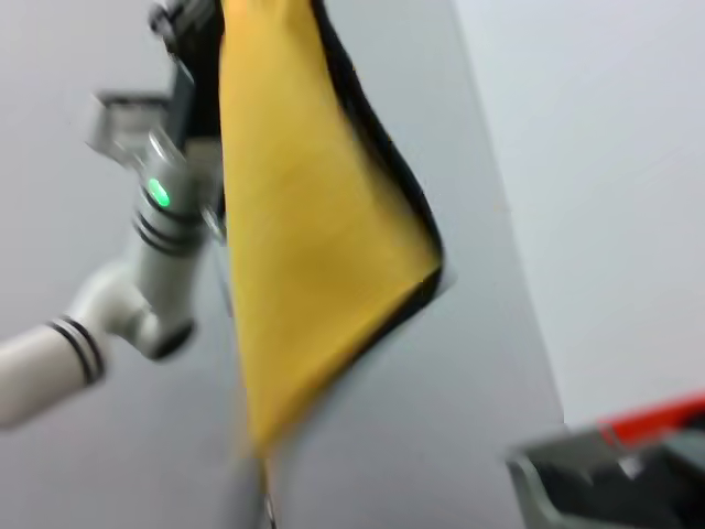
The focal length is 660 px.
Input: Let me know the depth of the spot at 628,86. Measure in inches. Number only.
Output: 26
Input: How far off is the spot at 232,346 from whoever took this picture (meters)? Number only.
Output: 0.77
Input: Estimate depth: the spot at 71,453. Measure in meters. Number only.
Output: 0.70
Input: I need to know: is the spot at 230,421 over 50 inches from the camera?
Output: No
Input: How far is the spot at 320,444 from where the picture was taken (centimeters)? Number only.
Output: 78
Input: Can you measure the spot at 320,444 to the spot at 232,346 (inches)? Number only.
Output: 6
